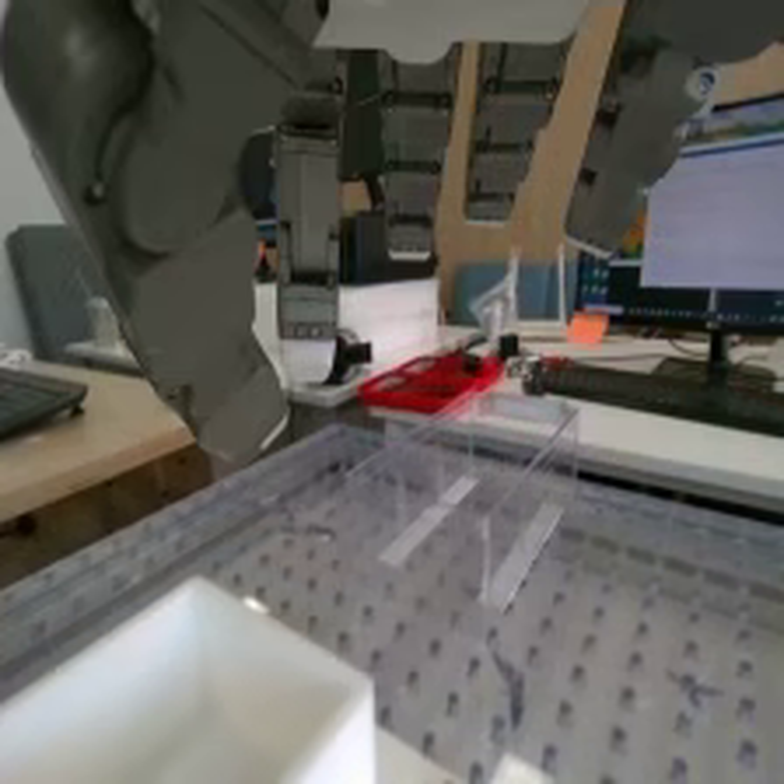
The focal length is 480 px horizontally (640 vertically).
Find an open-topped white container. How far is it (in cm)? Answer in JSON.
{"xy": [197, 687], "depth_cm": 22.4}
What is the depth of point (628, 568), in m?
0.33
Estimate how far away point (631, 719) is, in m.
0.23
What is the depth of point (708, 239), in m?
0.92
